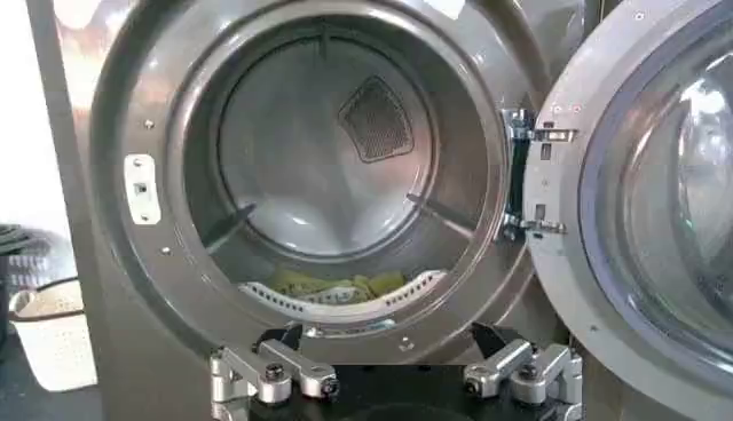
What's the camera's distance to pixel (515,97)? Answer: Around 0.24 m.
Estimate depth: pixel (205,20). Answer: Around 0.22 m.
